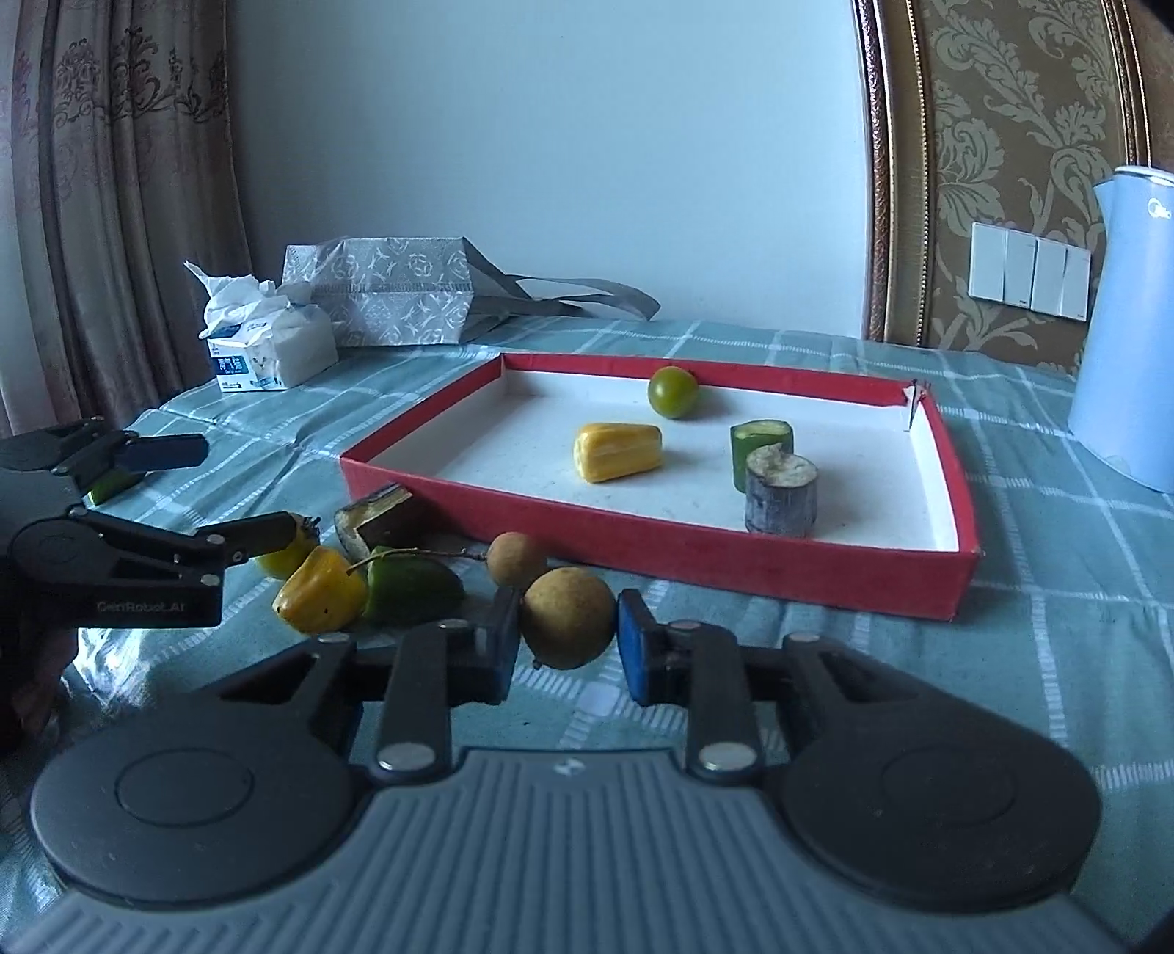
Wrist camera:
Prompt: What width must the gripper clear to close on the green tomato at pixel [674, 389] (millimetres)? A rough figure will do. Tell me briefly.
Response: Best guess: 33 millimetres.

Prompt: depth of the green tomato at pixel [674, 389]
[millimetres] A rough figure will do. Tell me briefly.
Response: 350 millimetres.

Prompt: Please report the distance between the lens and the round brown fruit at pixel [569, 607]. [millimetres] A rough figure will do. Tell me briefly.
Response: 122 millimetres from the camera.

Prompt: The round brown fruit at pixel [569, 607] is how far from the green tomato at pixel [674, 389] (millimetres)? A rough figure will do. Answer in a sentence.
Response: It's about 252 millimetres.

